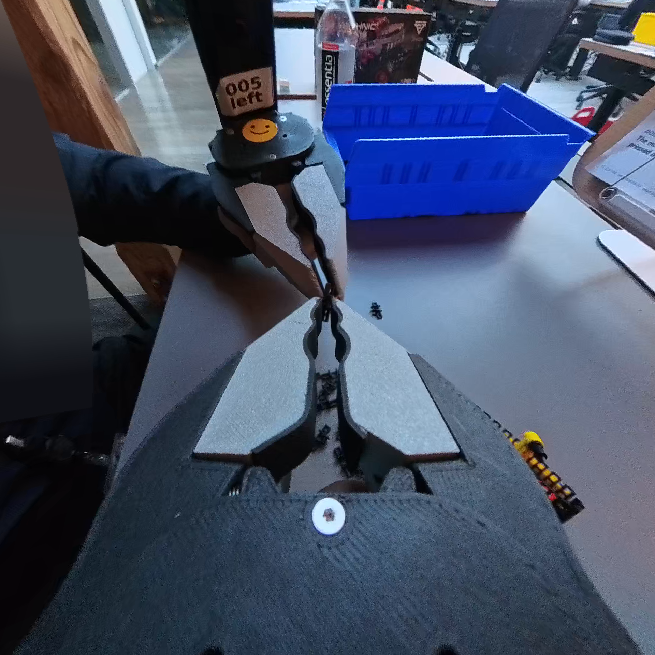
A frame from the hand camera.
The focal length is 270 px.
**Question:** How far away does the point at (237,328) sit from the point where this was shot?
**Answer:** about 10.6 in

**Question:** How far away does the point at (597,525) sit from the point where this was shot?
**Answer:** about 7.0 in

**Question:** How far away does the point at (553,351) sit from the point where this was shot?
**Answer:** about 10.2 in

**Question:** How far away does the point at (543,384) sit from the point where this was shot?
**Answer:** about 9.4 in

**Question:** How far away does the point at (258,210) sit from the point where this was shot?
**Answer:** about 7.0 in

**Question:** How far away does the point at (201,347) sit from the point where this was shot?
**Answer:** about 10.0 in

